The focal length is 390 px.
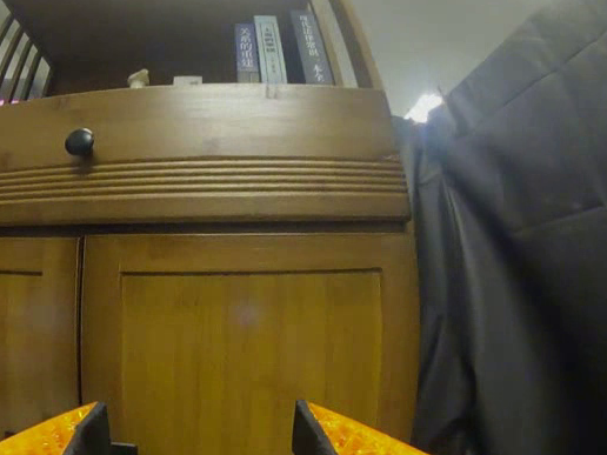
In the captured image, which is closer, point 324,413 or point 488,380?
point 324,413

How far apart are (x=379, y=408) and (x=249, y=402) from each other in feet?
0.357

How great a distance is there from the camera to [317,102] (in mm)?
352

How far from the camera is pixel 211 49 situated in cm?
67.7

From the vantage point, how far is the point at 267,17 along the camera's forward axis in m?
0.549

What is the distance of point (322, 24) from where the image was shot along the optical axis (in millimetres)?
521

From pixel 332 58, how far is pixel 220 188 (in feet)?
1.066

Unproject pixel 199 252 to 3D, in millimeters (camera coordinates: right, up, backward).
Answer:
(-80, -22, -282)

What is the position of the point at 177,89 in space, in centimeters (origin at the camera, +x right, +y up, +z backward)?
(-11.5, 15.4, -33.0)

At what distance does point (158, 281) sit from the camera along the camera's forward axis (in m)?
0.270

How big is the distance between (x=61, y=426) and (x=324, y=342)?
0.698ft

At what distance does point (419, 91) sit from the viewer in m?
1.409

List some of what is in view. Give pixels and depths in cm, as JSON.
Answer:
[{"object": "round knob", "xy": [80, 142], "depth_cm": 26.9}]

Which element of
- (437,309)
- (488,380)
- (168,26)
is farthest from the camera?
(437,309)

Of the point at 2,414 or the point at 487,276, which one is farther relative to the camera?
the point at 487,276

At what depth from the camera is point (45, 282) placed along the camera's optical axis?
0.250m

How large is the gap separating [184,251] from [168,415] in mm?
150

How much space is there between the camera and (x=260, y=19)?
0.548 m
